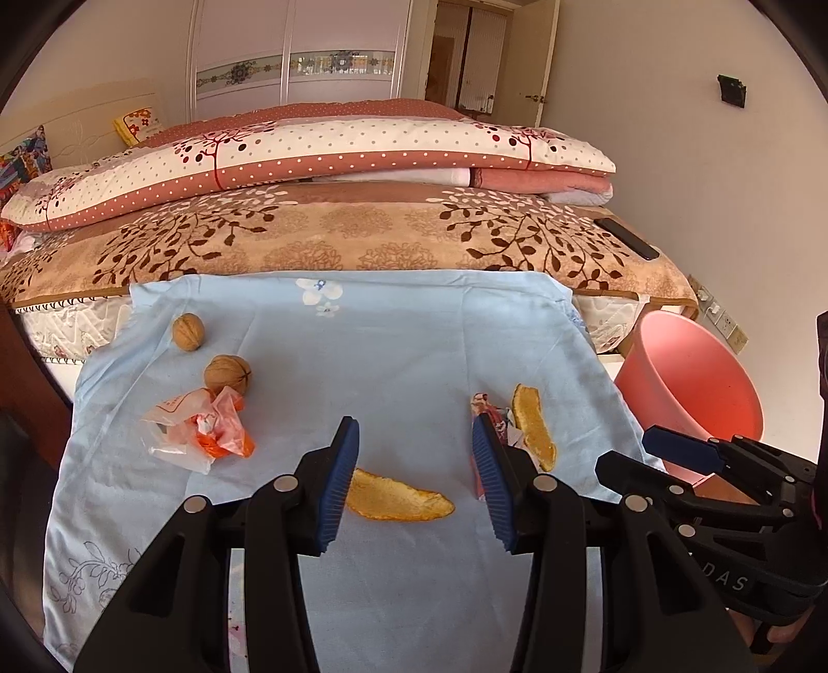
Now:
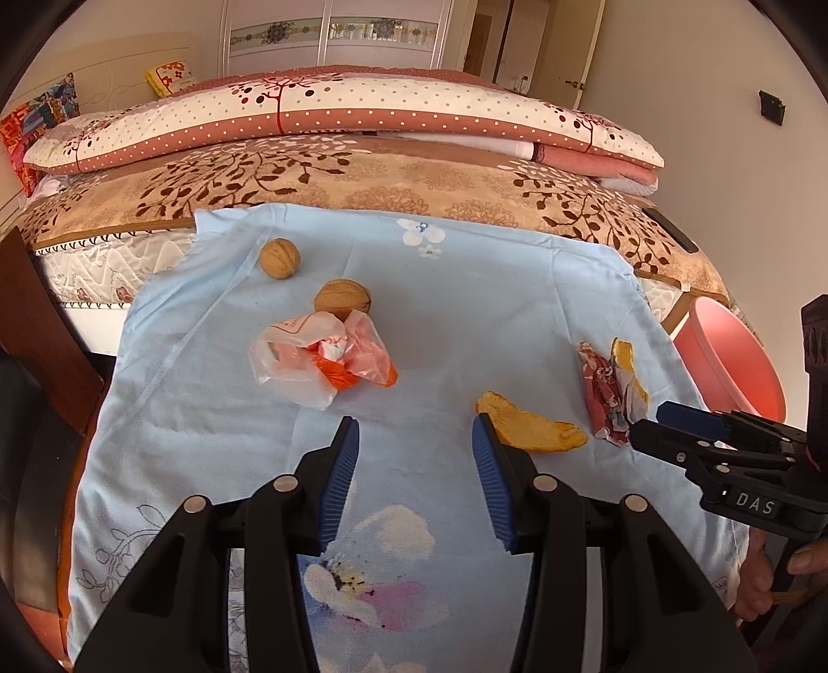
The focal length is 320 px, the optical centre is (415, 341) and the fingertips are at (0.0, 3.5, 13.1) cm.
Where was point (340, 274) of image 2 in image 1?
[237, 344]
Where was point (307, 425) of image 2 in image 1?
[195, 486]
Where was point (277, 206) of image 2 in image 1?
[192, 278]
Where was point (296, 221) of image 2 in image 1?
[208, 291]
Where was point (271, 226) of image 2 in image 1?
[187, 298]
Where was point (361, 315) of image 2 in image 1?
[227, 391]
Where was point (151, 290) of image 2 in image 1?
[91, 365]
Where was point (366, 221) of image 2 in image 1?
[267, 285]
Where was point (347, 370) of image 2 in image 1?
[216, 442]
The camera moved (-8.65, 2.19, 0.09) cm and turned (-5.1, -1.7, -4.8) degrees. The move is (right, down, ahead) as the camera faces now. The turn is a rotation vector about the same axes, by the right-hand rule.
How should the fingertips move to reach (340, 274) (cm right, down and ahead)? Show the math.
In image 1: (237, 344)
Lens distortion: too large to triangulate
Depth ≈ 25.8 cm
Right of the camera ≈ -6.3 cm
Down from the camera ≈ -5.6 cm
From the fingertips = (right, down, depth) - fingertips = (-6.3, -5.6, 25.8) - (0.0, 3.5, 13.1) = (-6.3, -9.1, 12.7) cm
Would closing now pinch that exact spot? no
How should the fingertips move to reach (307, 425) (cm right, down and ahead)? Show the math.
In image 1: (195, 486)
Lens distortion: too large to triangulate
Depth ≈ 16.8 cm
Right of the camera ≈ -6.0 cm
Down from the camera ≈ 4.7 cm
From the fingertips = (right, down, depth) - fingertips = (-6.0, 4.7, 16.8) - (0.0, 3.5, 13.1) = (-6.0, 1.2, 3.7) cm
Would closing now pinch that exact spot? no
